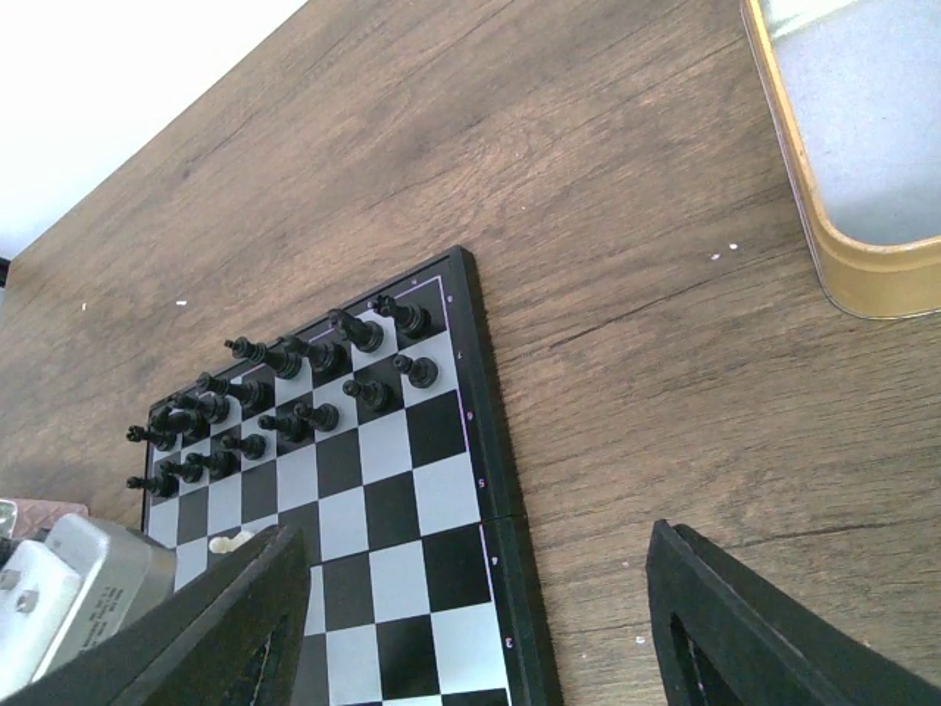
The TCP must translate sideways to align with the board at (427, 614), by 2.1 centimeters left.
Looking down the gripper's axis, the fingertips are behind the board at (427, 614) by 10.7 centimeters.
